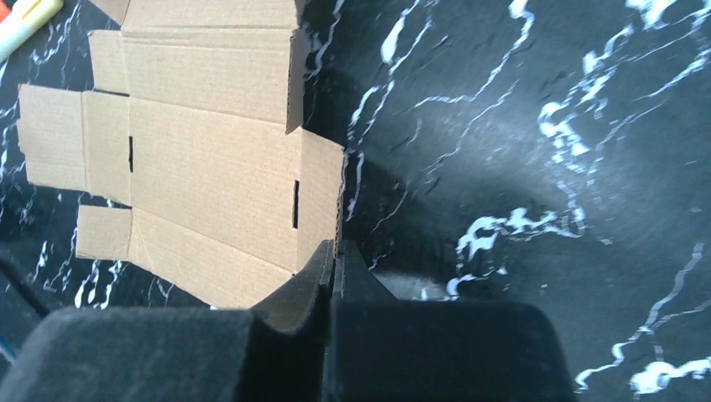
Q: Compute the norm of the vector from the spot at pixel (x=292, y=107) to the spot at pixel (x=196, y=146). (Unit: millimetres)
A: Just about 89 millimetres.
Q: Compute the norm of the vector from the spot at pixel (x=339, y=266) to the spot at pixel (x=625, y=136). (Unit: millimetres)
A: Just about 162 millimetres.
Q: Compute the norm of the vector from the spot at pixel (x=99, y=111) to the spot at pixel (x=132, y=77). (Unit: millimetres)
A: Just about 52 millimetres.
Q: Is the spot at pixel (x=292, y=107) set back farther from the camera than the spot at pixel (x=97, y=283)?
A: No.
Q: What distance is the spot at pixel (x=132, y=77) from the camera at? (Unit: millimetres)
A: 284 millimetres from the camera.
